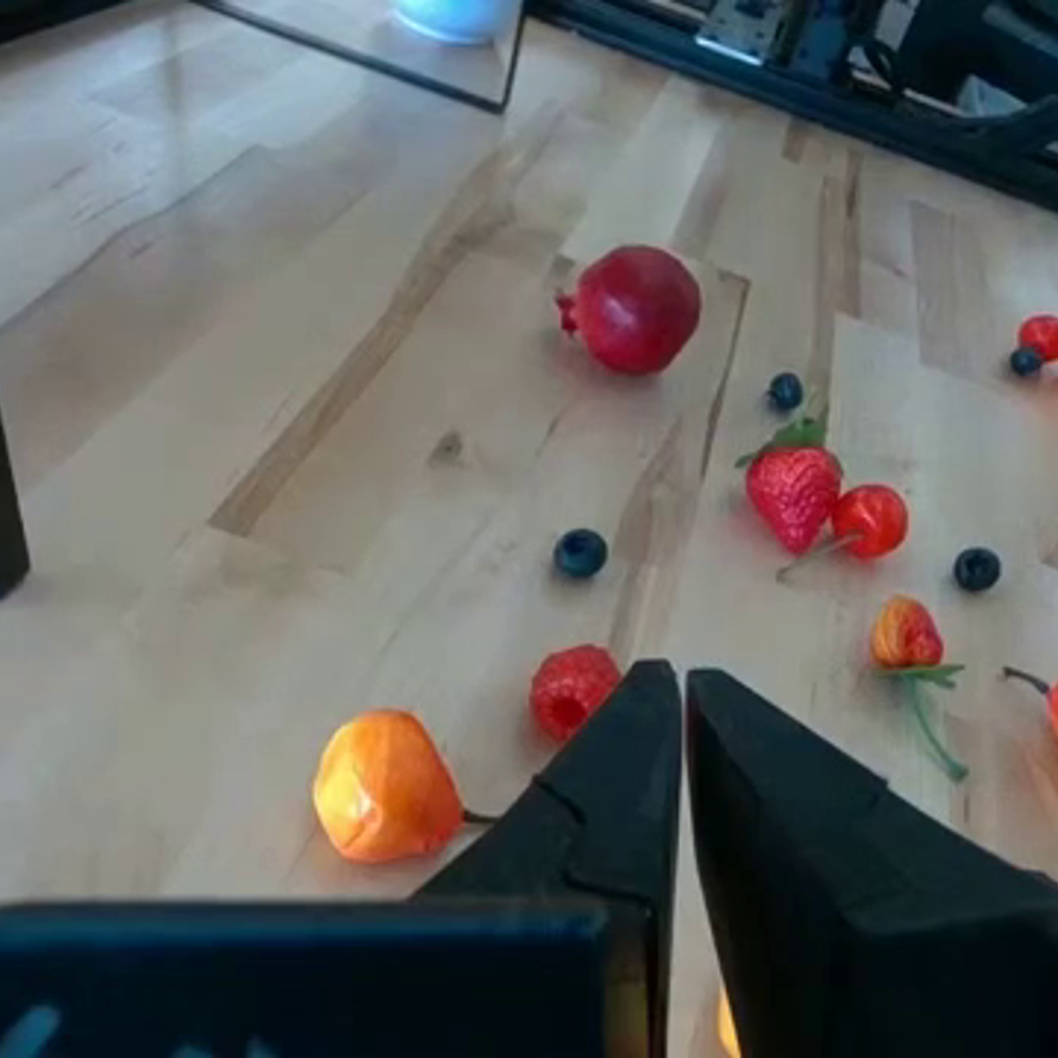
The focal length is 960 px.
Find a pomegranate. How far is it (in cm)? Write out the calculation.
Pixel: (630, 310)
Edges: (591, 352), (680, 262)
Span in pixels = sqrt((680 - 591)**2 + (352 - 262)**2) = 127 px
Real span ~ 4.9 cm
Distance from the camera = focal length * real span / span in pixels = 960 * 4.9 / 127 = 37.0 cm
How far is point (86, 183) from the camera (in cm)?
38.3
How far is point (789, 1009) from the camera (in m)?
0.070
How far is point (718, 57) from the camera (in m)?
0.686
